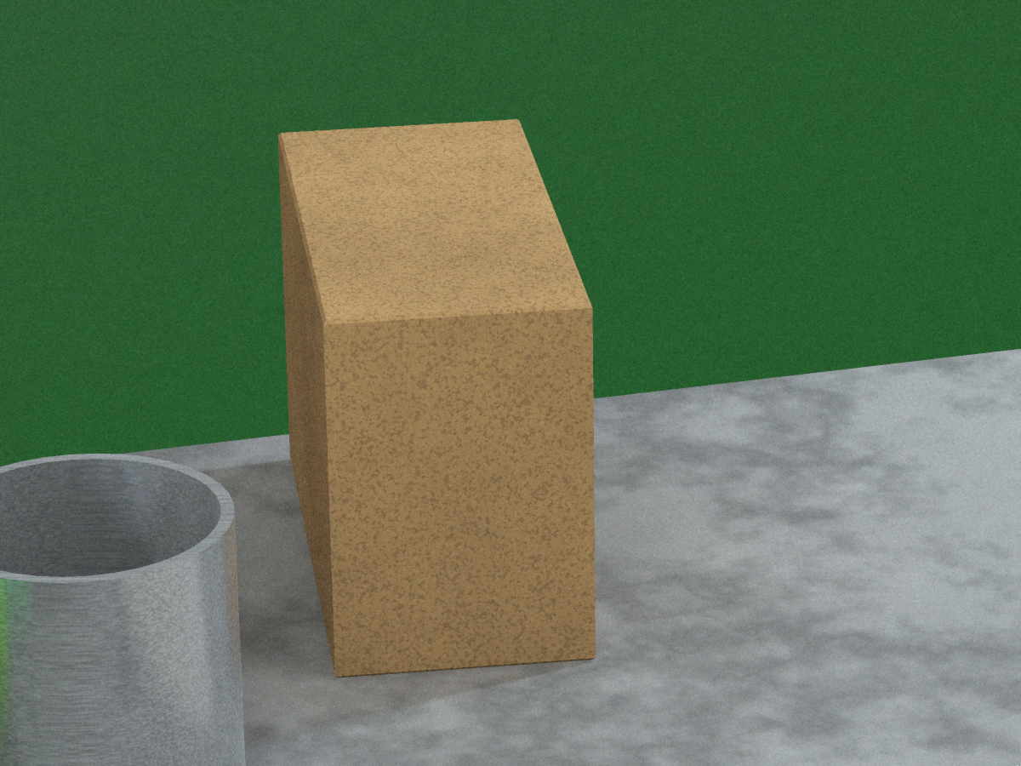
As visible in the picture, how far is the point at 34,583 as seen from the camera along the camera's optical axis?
95.2 cm

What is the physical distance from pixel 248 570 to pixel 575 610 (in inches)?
3.94

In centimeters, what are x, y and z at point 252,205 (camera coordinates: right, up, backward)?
(-18.8, 12.9, -323.5)

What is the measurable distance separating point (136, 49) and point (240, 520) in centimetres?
243.6

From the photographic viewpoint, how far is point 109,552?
1020 mm

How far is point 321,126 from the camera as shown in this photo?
3391mm

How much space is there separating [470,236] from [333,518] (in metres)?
0.08

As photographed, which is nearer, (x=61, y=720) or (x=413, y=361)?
(x=61, y=720)

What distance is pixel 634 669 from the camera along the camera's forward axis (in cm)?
107.7

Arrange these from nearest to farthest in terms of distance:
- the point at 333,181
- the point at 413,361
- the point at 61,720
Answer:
1. the point at 61,720
2. the point at 413,361
3. the point at 333,181

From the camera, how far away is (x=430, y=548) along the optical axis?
1.06m

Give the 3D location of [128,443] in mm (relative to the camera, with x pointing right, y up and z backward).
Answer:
(-244, -38, -2841)

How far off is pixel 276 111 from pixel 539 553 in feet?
7.80

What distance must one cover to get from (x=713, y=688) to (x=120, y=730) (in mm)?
167

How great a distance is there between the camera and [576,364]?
1050 mm

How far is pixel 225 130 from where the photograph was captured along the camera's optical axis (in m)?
3.38

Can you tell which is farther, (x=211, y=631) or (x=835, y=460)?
(x=835, y=460)

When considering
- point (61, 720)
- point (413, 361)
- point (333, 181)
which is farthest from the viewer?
point (333, 181)

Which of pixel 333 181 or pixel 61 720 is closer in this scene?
pixel 61 720

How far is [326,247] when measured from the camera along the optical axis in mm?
1082

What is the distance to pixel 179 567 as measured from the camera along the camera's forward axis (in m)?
0.96

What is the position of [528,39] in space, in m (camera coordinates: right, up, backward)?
(0.015, 0.276, -3.575)

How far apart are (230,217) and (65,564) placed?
2.20 meters
